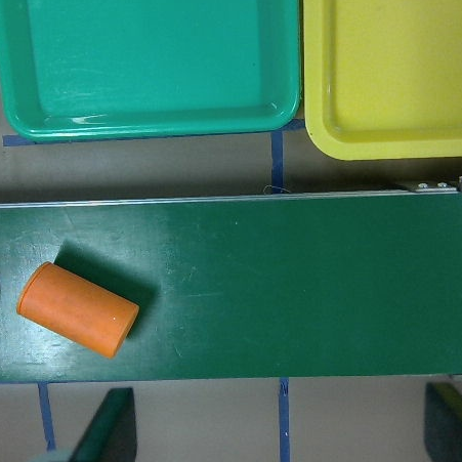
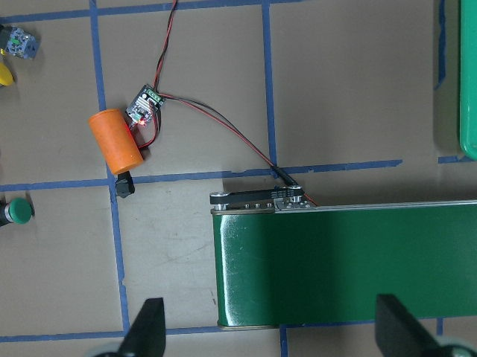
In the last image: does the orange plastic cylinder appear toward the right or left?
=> Left
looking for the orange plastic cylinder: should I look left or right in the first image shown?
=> Left
